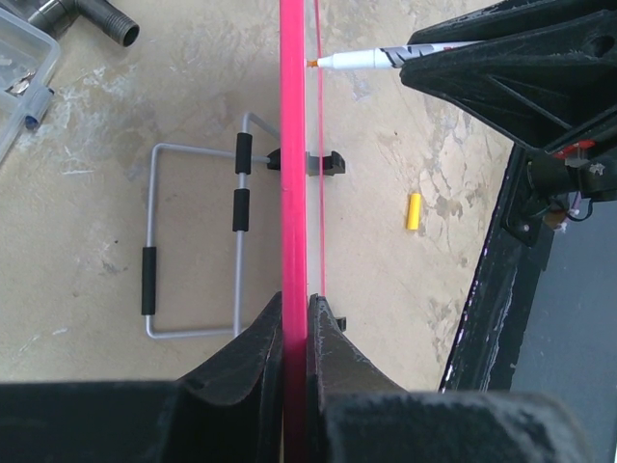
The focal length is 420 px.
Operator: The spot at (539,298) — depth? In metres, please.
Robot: 0.564
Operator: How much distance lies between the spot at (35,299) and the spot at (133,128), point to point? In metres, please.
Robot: 0.142
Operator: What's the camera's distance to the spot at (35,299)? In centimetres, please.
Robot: 28.7
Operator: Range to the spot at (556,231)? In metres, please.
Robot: 0.597
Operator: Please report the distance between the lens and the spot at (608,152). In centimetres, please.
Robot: 18.1
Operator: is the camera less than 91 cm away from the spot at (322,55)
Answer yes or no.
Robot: yes
